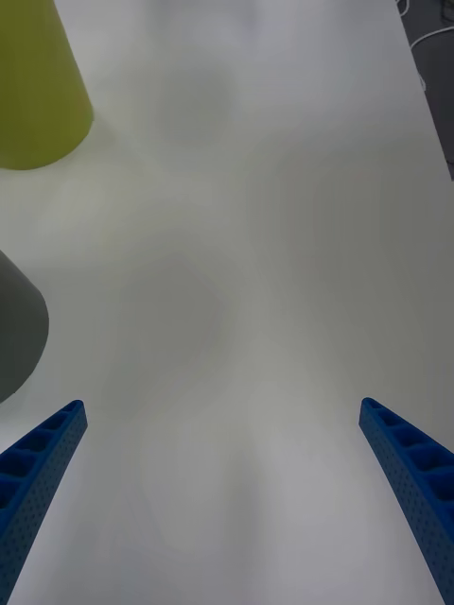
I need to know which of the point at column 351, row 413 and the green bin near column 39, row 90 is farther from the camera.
green bin near column 39, row 90
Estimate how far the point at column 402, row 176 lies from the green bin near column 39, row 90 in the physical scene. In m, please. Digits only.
0.412
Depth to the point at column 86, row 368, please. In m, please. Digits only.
0.358
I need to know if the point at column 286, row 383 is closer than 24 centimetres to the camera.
No.
